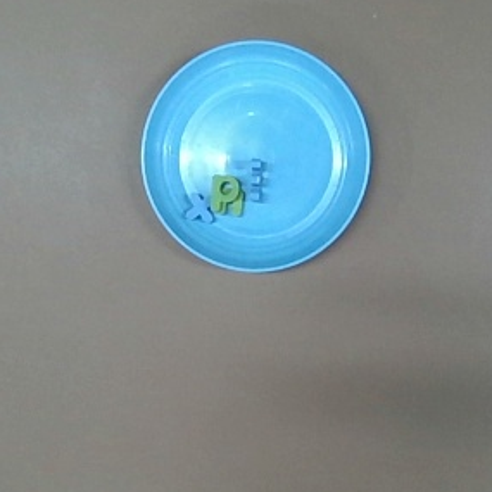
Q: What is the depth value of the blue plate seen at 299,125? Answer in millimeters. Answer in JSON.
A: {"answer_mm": 595}
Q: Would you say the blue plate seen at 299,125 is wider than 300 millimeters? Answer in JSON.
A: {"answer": false}
